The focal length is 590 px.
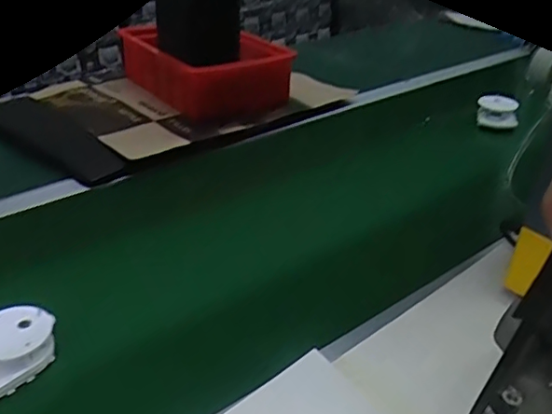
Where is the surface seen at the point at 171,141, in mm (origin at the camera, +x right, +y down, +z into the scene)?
(-153, -96, 852)

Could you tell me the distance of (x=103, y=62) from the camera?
7.190 feet

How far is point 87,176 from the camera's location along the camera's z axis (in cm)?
78.2

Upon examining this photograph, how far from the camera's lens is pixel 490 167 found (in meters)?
1.009

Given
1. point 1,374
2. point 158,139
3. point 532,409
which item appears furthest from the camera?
point 158,139

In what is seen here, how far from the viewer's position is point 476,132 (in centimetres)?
101.6

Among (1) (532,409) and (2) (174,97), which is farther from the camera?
(2) (174,97)

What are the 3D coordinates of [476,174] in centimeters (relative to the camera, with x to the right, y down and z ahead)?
(35.0, -5.6, 102.3)

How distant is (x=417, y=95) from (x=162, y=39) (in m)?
0.459

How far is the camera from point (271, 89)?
0.977 meters

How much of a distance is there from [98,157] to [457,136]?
0.606 metres

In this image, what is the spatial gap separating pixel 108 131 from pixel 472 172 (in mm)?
613

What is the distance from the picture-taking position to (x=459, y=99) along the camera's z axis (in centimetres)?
100.9

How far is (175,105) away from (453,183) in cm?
50.6

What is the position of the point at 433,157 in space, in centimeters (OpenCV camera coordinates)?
(28.4, -9.0, 106.2)

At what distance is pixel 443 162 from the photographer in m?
1.054

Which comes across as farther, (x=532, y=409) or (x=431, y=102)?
(x=431, y=102)

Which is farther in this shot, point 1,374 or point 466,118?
point 466,118

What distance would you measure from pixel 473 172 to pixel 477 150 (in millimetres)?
38

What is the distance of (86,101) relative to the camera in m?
0.971

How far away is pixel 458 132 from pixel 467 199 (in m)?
0.118

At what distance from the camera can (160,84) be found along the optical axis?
0.968 meters

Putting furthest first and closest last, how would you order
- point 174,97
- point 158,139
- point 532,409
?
point 174,97 → point 158,139 → point 532,409
